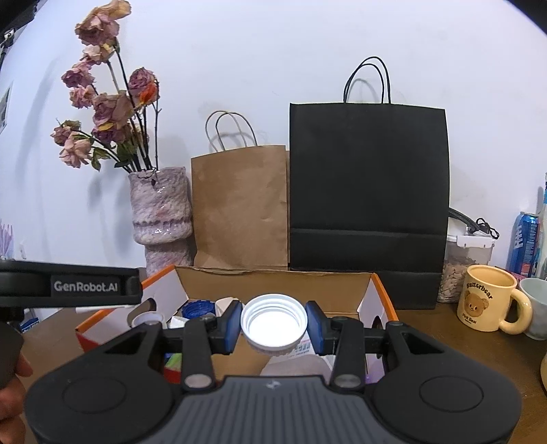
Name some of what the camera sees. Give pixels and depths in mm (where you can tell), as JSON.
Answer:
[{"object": "plastic food tub", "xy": [465, 263], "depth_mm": 344}, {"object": "blue can", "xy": [523, 242]}, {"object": "white screw cap", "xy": [273, 324], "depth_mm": 127}, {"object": "yellow bear mug", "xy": [489, 303], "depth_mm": 263}]

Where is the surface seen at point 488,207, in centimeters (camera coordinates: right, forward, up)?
(45.9, 39.6, 8.4)

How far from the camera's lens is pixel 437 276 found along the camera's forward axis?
1.151 ft

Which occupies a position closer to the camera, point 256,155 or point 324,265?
point 324,265

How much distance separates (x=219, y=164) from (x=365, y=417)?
48.4cm

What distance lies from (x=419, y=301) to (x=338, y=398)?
0.394 m

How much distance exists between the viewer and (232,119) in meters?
0.483

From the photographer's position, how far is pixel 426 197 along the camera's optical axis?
1.079 feet

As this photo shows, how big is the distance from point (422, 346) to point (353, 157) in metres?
0.331

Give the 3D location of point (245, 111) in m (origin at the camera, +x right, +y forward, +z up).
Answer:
(-0.059, 0.472, 0.281)

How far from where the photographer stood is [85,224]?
2.255 ft

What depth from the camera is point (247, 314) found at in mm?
126

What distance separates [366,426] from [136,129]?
564 mm

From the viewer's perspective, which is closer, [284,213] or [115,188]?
[284,213]

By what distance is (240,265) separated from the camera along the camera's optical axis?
0.474m

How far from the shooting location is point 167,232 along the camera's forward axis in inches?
18.31

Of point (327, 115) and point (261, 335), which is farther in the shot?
point (327, 115)

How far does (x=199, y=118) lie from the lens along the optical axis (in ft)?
1.635
